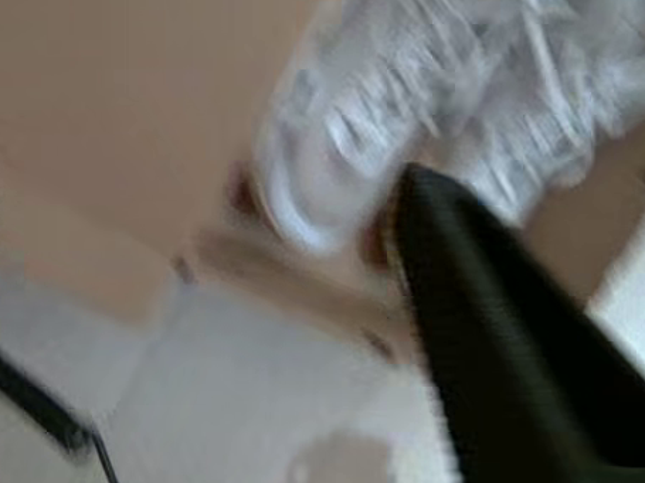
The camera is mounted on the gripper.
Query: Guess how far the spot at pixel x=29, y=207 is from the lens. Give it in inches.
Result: 18.8 inches
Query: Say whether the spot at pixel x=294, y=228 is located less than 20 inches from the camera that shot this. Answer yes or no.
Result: no
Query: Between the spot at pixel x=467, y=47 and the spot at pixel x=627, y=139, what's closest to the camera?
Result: the spot at pixel x=467, y=47
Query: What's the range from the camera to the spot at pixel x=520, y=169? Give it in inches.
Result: 27.2 inches
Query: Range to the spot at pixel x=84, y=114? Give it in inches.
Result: 18.6 inches
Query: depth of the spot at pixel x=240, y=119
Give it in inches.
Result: 19.1 inches
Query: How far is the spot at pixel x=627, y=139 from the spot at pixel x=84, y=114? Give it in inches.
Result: 15.7 inches
